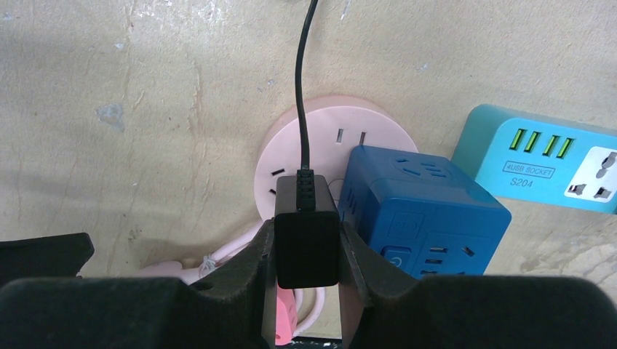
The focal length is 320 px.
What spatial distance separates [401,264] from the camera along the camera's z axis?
145 millimetres

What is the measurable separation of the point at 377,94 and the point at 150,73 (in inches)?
5.25

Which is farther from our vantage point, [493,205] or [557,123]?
[557,123]

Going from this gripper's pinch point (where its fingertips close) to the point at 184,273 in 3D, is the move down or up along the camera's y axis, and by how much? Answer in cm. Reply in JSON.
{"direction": "down", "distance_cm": 4.1}

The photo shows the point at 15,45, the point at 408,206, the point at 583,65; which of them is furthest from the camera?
the point at 583,65

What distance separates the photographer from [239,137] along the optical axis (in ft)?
0.652

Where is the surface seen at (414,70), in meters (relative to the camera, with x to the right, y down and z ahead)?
(0.060, -0.065, 0.188)

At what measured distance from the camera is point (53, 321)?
0.104 feet

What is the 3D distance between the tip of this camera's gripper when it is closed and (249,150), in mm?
81

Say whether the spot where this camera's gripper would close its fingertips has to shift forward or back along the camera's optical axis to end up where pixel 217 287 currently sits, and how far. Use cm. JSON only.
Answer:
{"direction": "back", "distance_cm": 7.3}

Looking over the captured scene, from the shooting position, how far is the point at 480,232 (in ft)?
0.457

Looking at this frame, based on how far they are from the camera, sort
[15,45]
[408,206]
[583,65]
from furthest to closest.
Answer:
[583,65], [15,45], [408,206]

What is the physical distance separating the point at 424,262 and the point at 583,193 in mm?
132

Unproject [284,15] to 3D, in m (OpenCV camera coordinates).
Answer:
(-0.017, -0.089, 0.171)

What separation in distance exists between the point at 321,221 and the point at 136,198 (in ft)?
0.501

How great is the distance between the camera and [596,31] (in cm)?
18.4

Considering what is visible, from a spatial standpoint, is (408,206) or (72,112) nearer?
(408,206)

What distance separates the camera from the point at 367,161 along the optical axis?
162 mm

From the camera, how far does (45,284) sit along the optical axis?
34mm

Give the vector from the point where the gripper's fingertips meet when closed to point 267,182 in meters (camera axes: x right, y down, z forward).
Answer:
(-0.026, -0.024, 0.037)

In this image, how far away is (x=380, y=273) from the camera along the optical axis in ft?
0.288

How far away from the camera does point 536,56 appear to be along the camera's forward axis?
0.617 feet

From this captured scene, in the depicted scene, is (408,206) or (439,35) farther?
(439,35)

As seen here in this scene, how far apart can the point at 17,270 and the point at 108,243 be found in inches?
4.22

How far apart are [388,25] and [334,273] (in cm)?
13.8

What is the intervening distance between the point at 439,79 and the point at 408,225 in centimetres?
10.3

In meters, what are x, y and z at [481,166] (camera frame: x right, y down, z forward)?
(0.098, -0.008, 0.185)
